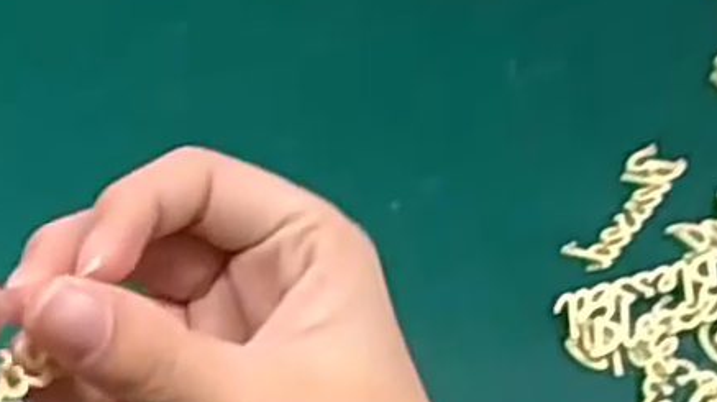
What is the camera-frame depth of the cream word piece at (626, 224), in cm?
40.2
